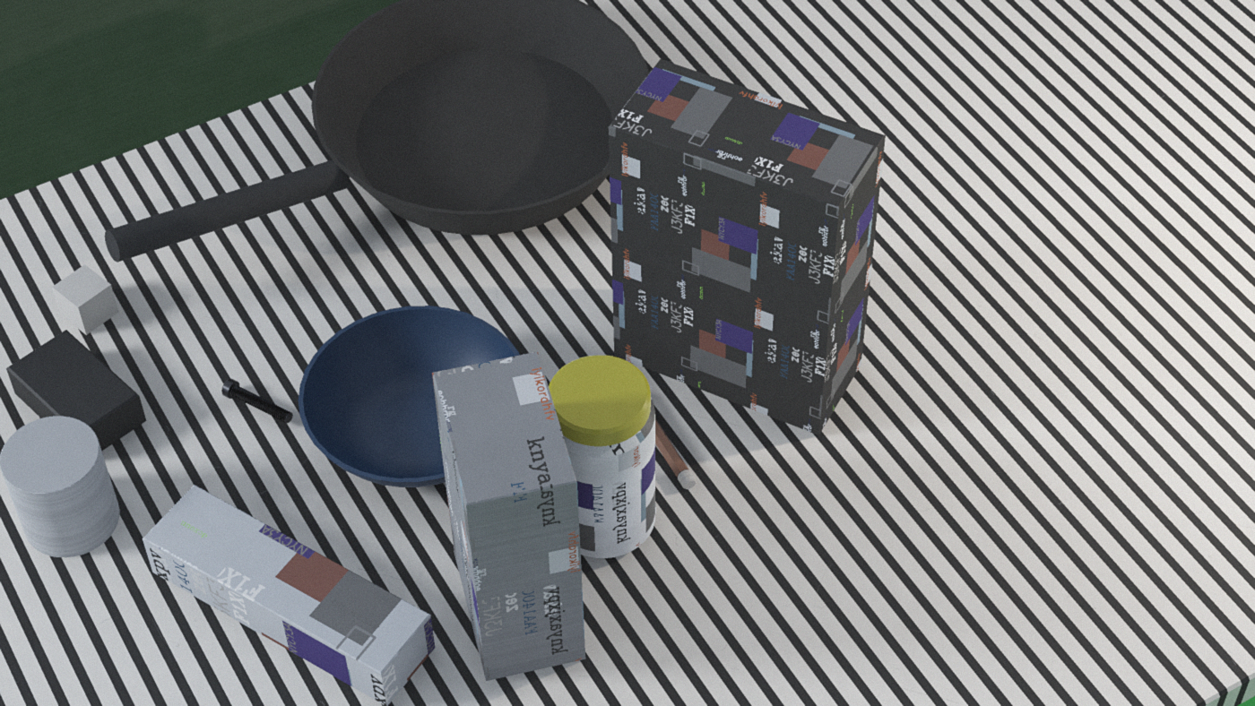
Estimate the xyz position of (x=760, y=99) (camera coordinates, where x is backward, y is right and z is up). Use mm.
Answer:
(-1292, 79, 151)

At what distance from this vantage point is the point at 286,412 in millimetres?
1395

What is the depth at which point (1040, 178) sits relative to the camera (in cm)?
153.9

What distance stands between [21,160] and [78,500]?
1.940 feet

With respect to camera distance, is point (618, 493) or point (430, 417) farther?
point (430, 417)

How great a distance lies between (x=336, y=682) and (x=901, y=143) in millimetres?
579

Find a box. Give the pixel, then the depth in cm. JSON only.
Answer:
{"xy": [290, 594], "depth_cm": 127.1}

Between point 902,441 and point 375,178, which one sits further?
point 375,178

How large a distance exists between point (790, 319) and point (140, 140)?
76.1cm

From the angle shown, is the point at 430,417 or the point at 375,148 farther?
the point at 375,148

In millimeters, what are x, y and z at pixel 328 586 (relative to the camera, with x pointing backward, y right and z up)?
(-1275, -175, -137)

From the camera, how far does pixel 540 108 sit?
1586 mm

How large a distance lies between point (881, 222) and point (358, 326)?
37.4cm

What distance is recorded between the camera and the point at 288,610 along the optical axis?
1264 mm

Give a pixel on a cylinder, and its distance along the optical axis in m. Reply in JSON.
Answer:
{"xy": [60, 486], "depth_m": 1.288}

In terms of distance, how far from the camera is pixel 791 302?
131.0 cm

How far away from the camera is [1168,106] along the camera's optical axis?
1.586 meters

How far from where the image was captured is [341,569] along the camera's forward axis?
1283mm

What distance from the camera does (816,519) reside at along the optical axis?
1.347 metres
